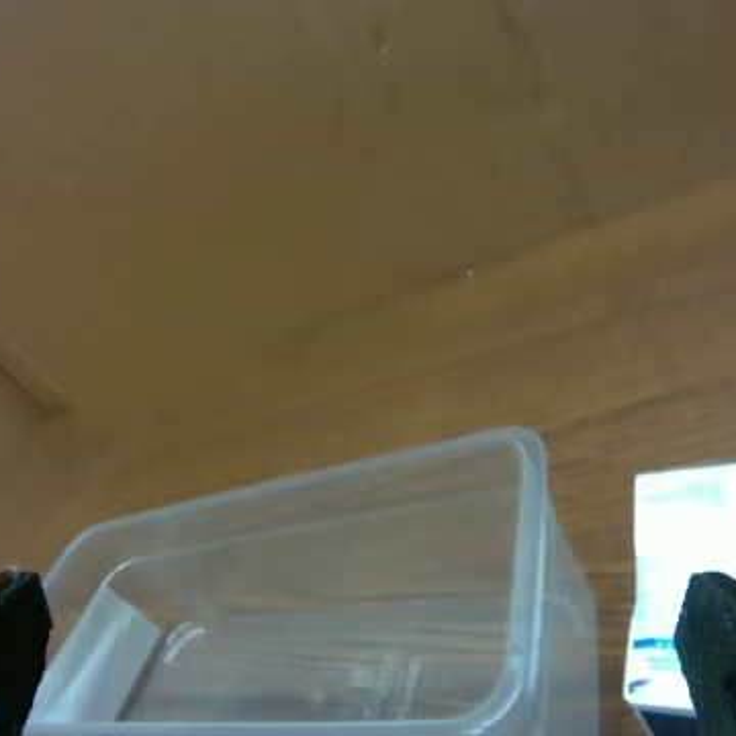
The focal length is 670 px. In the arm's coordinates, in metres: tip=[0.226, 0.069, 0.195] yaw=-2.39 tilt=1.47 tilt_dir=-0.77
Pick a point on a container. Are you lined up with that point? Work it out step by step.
Container: pixel (352, 600)
Going straight down, the gripper lands: below the image
Gap right in the image ≈ -0.124 m
Gap up in the image ≈ 0.203 m
Image right, in the arm's axes = (cos(yaw), sin(yaw)) = (cos(-2.39), sin(-2.39)) = (-0.731, -0.683)
Image up, in the arm's axes = (-sin(yaw), cos(yaw)) = (0.683, -0.731)
Move = gap right × image right + gap up × image up = -0.124 × (-0.731, -0.683) + 0.203 × (0.683, -0.731) = (0.229, -0.064) m
Goal = tip + move = (0.226, 0.069) + (0.229, -0.064) = (0.455, 0.005) m
Distance to move = √(0.229² + (-0.064)²) = 0.238 m
Lined up (within 0.02 m)? 0.238 ≥ 0.02, so no
